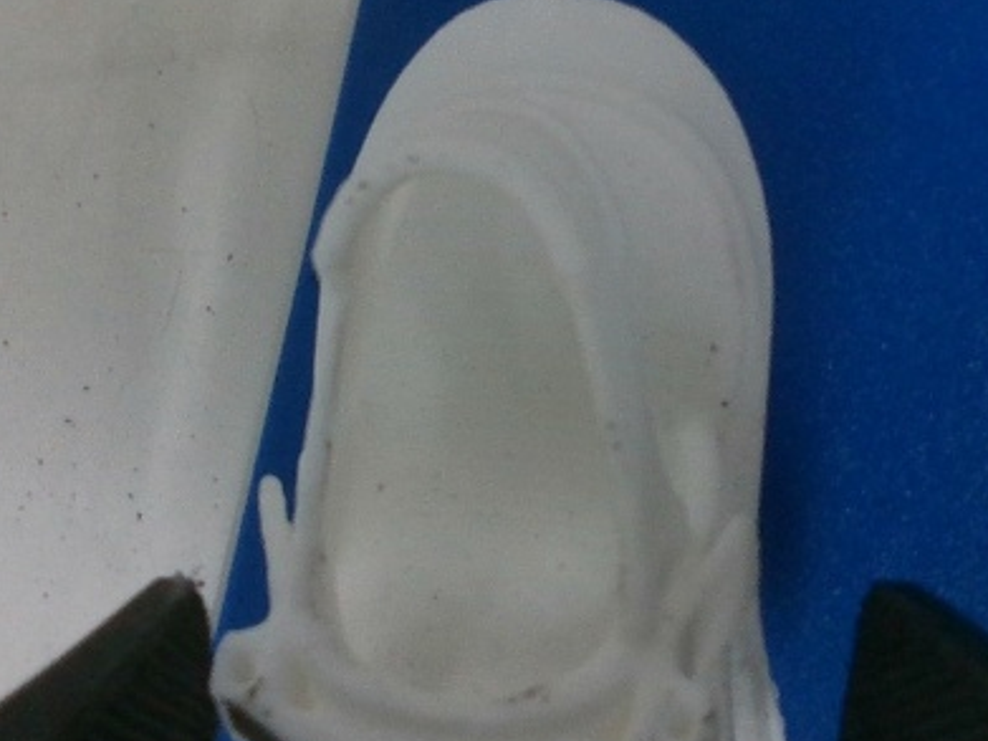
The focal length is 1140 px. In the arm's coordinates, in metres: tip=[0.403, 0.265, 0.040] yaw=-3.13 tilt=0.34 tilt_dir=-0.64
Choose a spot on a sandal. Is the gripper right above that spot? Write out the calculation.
Sandal: pixel (521, 431)
Where the gripper would land: (545, 637)
Offset right in the picture ~ -0.004 m
Offset up in the picture ~ 0.023 m
Picture right, in the arm's axes = (cos(yaw), sin(yaw)) = (cos(-3.13), sin(-3.13)) = (-1.000, -0.012)
Picture up, in the arm's axes = (-sin(yaw), cos(yaw)) = (0.012, -1.000)
Move = offset right * picture right + offset up * picture up = -0.004 * (-1.000, -0.012) + 0.023 * (0.012, -1.000) = (0.004, -0.023) m
New position = tip + move = (0.403, 0.265) + (0.004, -0.023) = (0.407, 0.242) m
Distance to move = sqrt(0.004**2 + (-0.023)**2) = 0.023 m
Lined up (within 0.02 m)? 0.023 >= 0.02, so no
